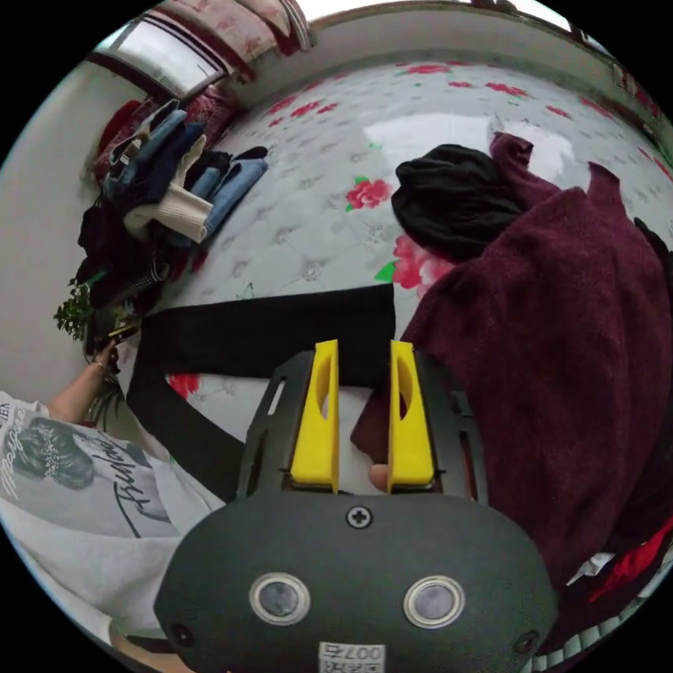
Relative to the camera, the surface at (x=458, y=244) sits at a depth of 260 millimetres.
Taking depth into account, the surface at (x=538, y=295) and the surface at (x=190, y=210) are 736 millimetres apart.
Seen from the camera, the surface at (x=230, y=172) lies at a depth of 560 millimetres.
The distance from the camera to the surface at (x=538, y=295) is 183 millimetres.
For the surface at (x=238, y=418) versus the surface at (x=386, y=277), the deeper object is the surface at (x=238, y=418).
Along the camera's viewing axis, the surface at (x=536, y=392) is 166 millimetres out.
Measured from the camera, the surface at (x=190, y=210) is 458 millimetres away.
